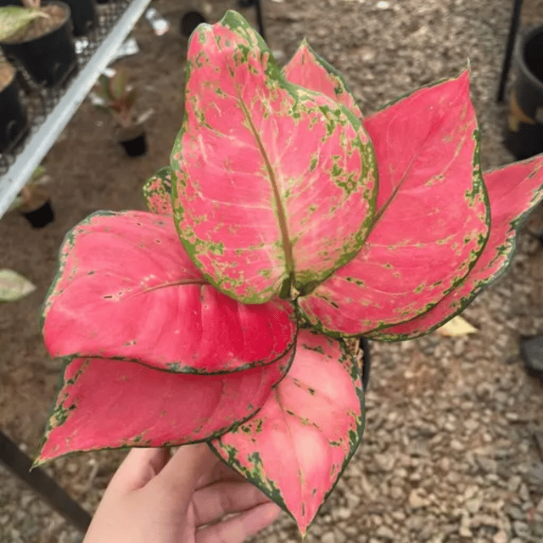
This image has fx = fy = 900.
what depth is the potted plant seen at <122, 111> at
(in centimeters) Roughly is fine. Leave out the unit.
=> 281
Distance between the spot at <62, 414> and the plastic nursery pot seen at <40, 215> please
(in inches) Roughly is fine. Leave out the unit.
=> 69
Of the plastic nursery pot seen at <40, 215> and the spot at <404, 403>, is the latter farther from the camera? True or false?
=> False.
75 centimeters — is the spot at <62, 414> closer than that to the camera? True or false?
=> False.
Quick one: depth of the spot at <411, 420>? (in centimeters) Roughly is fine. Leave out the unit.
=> 214
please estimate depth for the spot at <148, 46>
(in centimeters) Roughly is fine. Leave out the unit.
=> 343
